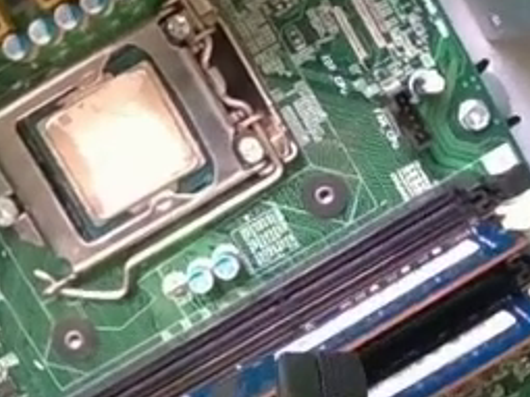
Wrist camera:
The width across the CPU socket at pixel (146, 142) works out to 6.7 centimetres.
